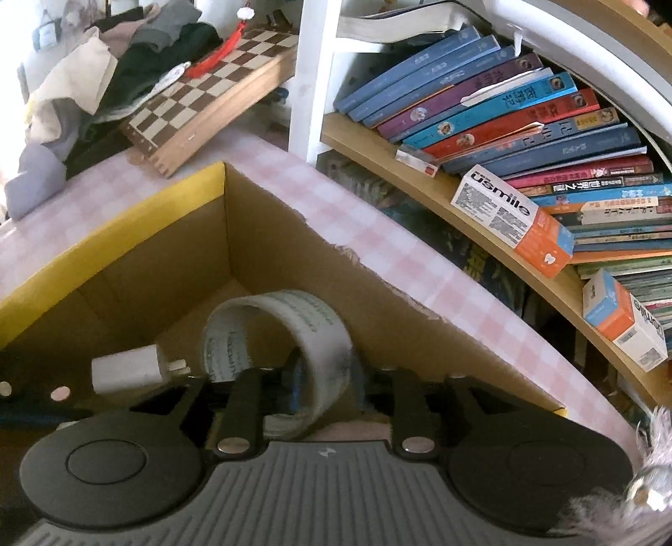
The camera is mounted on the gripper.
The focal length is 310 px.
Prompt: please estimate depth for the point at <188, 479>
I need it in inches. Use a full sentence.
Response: The distance between the lens and the point at <188, 479> is 1.7 in.

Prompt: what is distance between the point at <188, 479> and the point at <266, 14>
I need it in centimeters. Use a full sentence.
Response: The point at <188, 479> and the point at <266, 14> sit about 82.2 cm from each other.

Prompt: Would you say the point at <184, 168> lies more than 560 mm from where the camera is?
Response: Nope.

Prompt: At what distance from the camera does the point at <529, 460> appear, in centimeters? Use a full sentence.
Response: The point at <529, 460> lies at roughly 4.5 cm from the camera.

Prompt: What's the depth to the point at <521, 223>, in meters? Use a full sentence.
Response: The point at <521, 223> is at a depth of 0.269 m.

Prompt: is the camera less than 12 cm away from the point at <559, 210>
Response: Nope.

